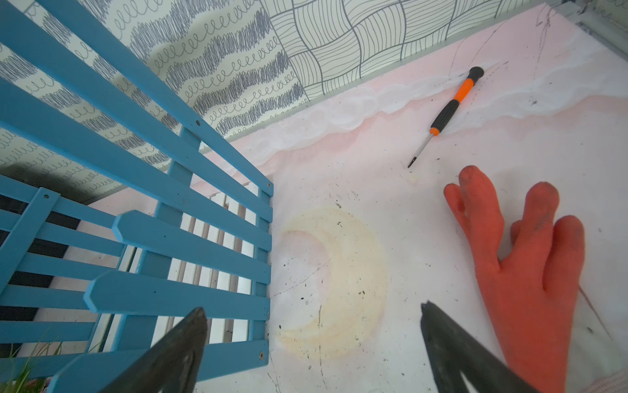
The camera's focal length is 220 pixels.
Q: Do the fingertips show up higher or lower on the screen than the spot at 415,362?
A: higher
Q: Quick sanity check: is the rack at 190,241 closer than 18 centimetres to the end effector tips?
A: yes
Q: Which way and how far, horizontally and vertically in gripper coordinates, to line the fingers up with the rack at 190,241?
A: 10.0 centimetres to the left; 2.7 centimetres down
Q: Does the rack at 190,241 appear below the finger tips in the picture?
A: no
